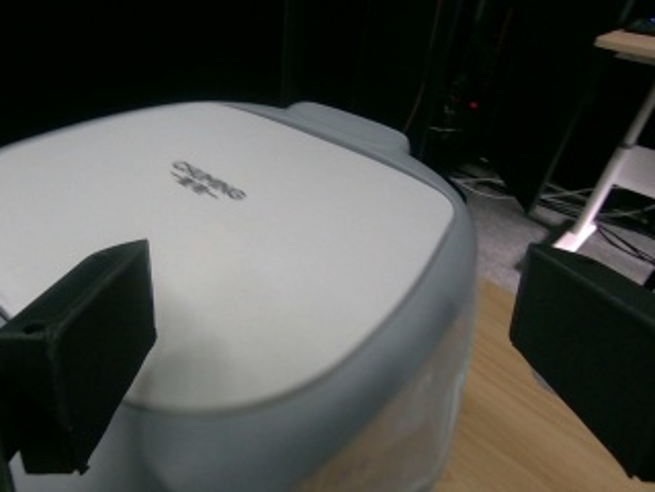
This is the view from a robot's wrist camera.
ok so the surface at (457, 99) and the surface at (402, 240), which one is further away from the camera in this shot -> The surface at (457, 99)
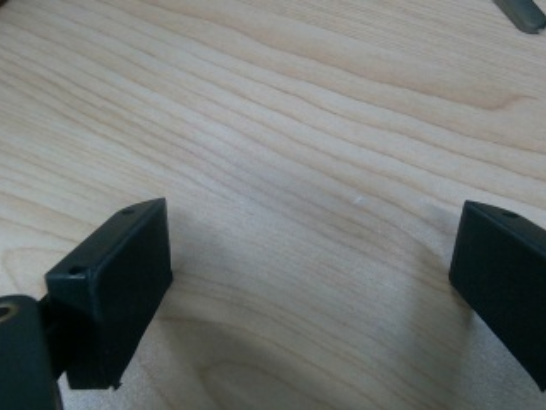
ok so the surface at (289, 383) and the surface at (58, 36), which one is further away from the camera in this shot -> The surface at (58, 36)
